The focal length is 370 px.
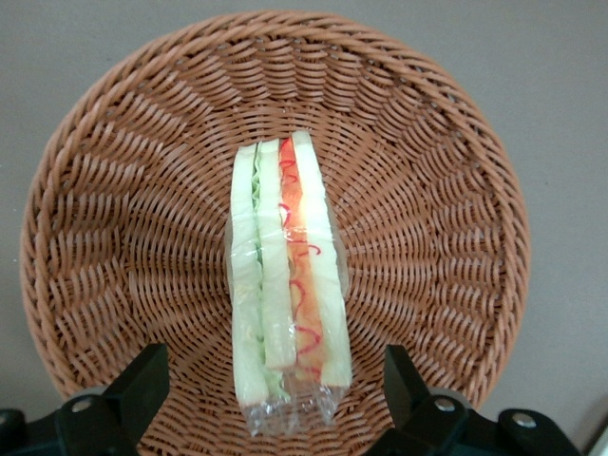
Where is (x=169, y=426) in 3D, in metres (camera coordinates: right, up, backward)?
(-0.090, -0.126, -0.240)

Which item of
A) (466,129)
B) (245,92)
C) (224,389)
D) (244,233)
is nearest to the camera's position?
(244,233)

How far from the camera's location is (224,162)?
0.246 m

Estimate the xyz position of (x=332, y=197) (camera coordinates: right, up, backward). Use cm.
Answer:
(1.8, 2.4, -25.1)

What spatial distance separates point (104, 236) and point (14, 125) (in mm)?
99

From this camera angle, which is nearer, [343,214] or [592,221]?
[343,214]

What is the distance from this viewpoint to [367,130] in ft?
0.815

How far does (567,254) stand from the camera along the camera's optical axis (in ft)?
0.929

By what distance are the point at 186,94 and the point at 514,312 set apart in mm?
237

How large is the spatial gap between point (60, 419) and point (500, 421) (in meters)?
0.118

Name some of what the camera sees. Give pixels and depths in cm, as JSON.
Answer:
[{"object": "basket", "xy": [115, 218], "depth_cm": 24.1}, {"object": "sandwich", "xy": [286, 286], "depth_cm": 15.0}]

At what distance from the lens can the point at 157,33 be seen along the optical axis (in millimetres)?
246

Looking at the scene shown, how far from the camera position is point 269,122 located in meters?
0.245

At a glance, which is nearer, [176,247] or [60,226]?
[60,226]

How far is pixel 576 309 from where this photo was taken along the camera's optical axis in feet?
0.948

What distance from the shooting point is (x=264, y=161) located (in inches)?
6.98

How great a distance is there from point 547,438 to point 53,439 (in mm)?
125

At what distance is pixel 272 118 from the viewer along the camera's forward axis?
0.245m
